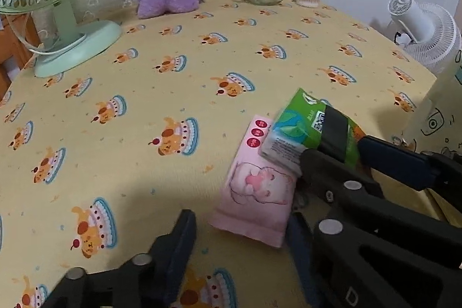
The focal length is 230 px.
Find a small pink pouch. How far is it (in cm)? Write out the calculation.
Location: (256, 194)
Endpoints: (230, 169), (294, 190)
Apparent size = √((294 - 230)² + (190 - 169)²) = 67 px
Actual size ≈ 3.9 cm
Distance = focal length × actual size / apparent size = 230 × 3.9 / 67 = 13.4 cm
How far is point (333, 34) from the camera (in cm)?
31.4
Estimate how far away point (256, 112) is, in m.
0.185
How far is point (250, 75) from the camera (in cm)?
22.0
